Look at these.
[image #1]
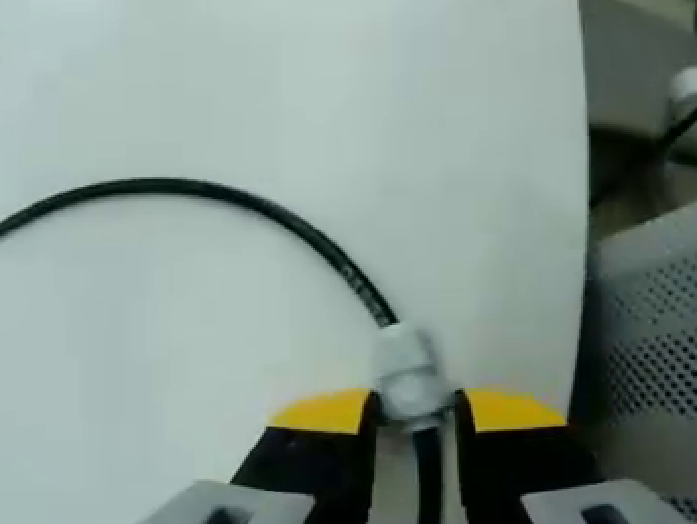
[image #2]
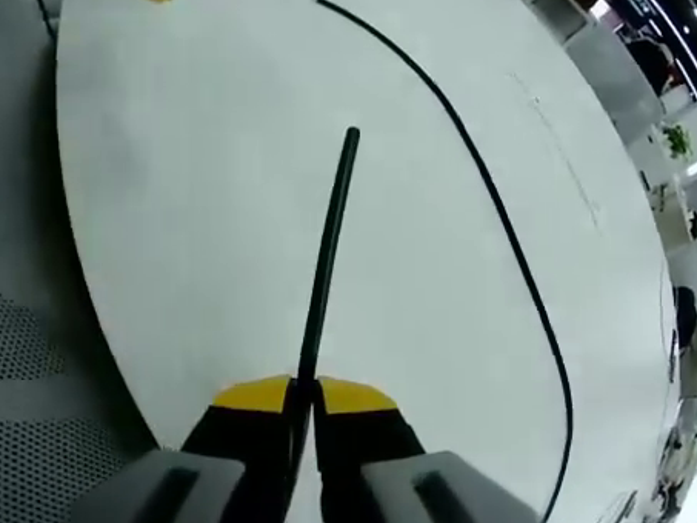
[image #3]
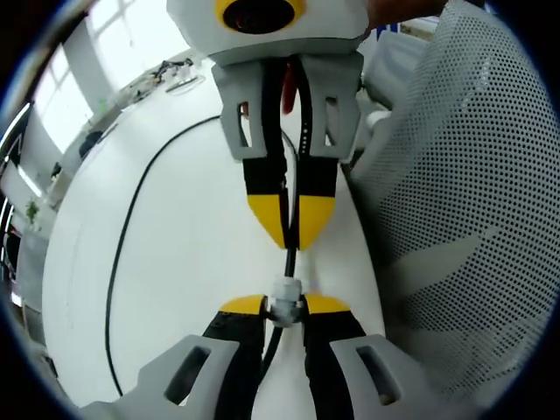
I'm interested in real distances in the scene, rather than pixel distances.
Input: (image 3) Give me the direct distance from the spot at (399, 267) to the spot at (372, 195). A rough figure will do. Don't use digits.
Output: seven centimetres
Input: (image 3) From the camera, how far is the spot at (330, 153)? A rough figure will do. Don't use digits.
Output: nine centimetres
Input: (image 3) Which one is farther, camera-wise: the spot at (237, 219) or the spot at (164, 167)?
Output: the spot at (164, 167)
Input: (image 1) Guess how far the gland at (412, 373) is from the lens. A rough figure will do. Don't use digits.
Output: twelve centimetres
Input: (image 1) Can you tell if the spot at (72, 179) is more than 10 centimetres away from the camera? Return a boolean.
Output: true
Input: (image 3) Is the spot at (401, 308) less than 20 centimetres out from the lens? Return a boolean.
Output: true
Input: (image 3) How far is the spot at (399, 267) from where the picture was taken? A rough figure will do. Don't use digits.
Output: thirteen centimetres
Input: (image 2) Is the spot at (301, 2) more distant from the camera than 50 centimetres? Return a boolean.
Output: false
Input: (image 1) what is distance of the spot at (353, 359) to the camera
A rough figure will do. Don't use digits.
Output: thirteen centimetres
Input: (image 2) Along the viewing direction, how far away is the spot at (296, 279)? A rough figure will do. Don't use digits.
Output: nineteen centimetres
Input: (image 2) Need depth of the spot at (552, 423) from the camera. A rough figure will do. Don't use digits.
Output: twenty-six centimetres
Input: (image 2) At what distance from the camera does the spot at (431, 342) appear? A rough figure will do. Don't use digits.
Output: twenty-two centimetres
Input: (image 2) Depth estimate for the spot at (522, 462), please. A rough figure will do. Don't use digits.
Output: twenty-three centimetres
